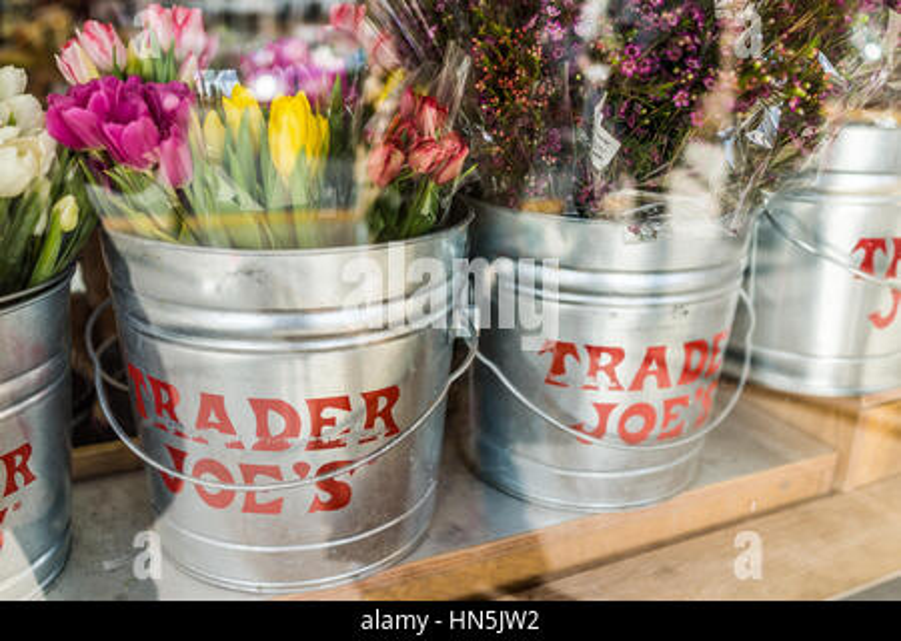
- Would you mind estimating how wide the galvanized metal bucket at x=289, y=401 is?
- 270 mm
